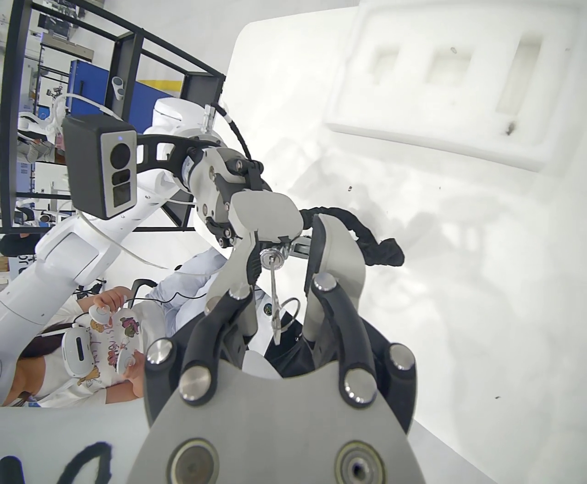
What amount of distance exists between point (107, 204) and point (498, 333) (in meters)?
0.45

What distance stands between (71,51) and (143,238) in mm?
3677

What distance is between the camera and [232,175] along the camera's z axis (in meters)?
0.18

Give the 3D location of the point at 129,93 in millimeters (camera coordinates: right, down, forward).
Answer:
(-565, -497, 753)

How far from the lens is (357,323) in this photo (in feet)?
0.24

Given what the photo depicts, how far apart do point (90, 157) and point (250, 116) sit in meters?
0.47

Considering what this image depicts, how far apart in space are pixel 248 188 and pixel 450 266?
0.30 meters

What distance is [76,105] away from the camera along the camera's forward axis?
1384 millimetres

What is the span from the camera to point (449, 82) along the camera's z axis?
26.9 cm

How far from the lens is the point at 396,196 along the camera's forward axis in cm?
34.4

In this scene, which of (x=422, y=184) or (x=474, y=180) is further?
(x=422, y=184)

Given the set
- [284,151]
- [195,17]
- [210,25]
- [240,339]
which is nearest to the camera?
[240,339]

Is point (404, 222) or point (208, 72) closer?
point (404, 222)

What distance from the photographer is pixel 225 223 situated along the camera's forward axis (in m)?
0.20

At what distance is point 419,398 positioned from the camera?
0.32 m

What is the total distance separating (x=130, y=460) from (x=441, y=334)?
0.46m

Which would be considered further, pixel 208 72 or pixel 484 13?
pixel 208 72

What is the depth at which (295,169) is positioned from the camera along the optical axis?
46.3 cm

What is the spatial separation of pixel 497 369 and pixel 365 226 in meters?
0.27

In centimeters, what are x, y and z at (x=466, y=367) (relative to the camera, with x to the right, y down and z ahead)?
(25.5, 19.3, 28.7)

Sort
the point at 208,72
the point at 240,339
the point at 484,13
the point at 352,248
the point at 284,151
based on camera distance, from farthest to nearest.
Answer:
the point at 208,72 > the point at 284,151 > the point at 484,13 > the point at 352,248 > the point at 240,339

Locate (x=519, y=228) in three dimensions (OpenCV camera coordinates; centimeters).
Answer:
(29.2, -0.4, 25.3)

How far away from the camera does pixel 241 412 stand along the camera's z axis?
52mm
